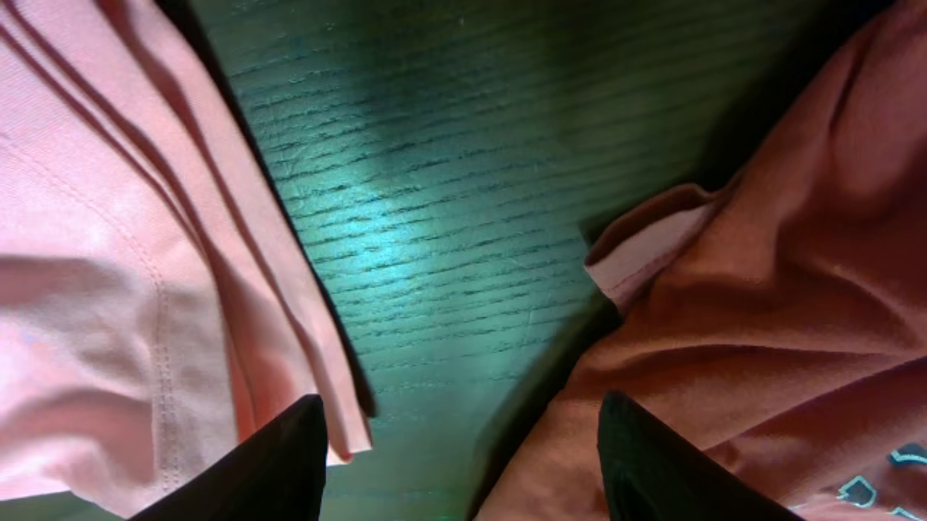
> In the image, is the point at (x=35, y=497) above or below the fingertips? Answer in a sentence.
In the image, the point at (x=35, y=497) is below the fingertips.
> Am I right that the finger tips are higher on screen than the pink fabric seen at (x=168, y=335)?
No.
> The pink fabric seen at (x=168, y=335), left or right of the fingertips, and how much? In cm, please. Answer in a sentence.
Taken left-right from the claw, the pink fabric seen at (x=168, y=335) is located 8.1 centimeters to the left.
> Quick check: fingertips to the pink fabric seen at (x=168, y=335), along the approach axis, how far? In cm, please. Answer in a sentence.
The fingertips would come level with the pink fabric seen at (x=168, y=335) after a forward move of 3.7 centimeters.
